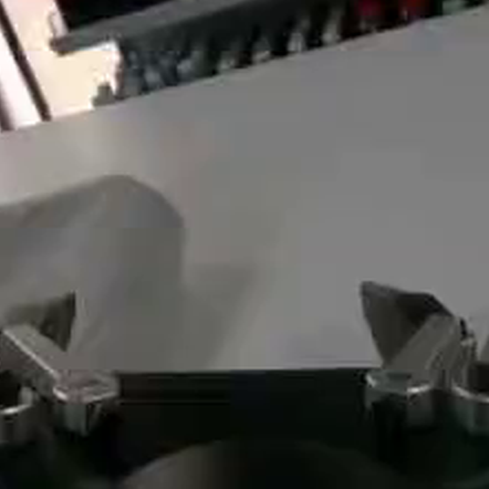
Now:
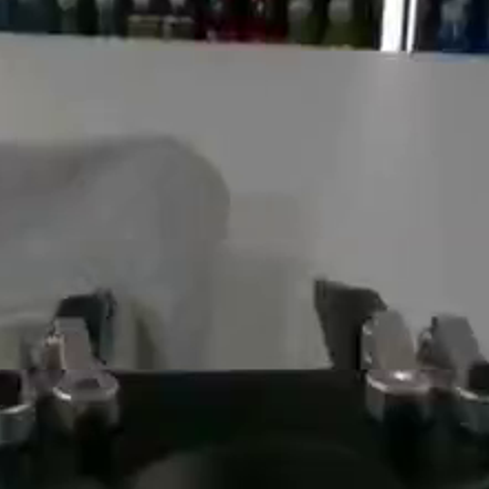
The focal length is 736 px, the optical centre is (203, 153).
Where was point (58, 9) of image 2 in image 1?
hidden
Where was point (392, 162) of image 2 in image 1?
out of view
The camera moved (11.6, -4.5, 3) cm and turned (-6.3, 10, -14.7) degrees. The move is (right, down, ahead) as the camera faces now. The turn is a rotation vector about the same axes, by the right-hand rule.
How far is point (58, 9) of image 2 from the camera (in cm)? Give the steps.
In image 1: hidden, so can't triangulate
Depth ≈ 139.0 cm
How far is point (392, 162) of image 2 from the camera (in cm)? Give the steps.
In image 1: out of view, so can't triangulate
Depth ≈ 37.3 cm
